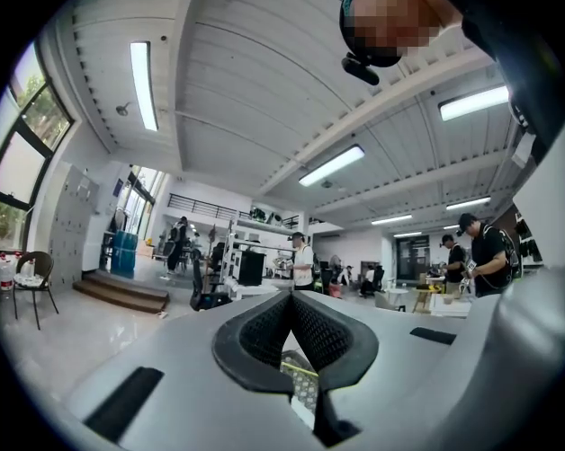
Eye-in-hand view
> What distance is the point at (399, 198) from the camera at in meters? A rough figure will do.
2.8 m
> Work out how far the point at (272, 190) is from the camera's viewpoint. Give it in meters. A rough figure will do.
3.3 m
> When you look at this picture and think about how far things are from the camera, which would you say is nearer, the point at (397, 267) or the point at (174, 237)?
The point at (174, 237)
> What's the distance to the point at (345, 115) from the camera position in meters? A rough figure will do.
1.2 m
